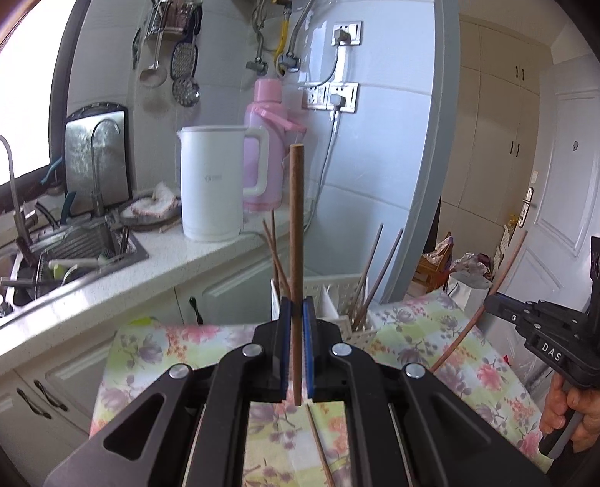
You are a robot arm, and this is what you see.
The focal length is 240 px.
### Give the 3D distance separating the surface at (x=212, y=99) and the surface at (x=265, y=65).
Roughly 22.2 cm

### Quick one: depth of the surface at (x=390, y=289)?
Roughly 73.5 cm

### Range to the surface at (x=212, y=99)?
Roughly 68.3 cm

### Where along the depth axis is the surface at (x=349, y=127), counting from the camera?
Roughly 58.2 cm

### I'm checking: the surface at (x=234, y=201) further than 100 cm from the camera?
No

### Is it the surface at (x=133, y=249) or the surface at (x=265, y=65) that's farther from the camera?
The surface at (x=265, y=65)

